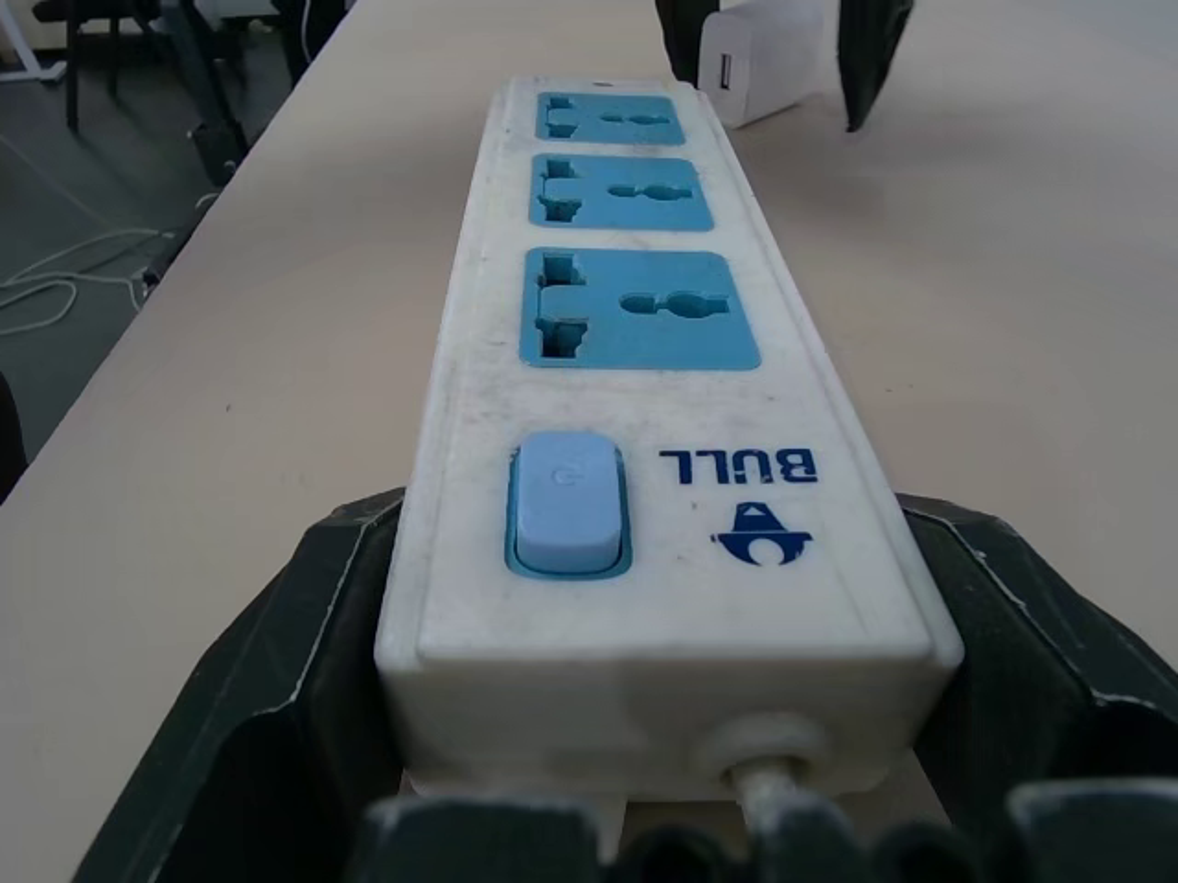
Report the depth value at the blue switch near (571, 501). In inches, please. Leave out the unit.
2.7
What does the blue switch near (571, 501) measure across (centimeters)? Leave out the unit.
1.0
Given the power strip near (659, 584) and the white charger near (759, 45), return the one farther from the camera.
white charger
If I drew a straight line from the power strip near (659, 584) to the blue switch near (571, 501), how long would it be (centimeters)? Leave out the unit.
1.1
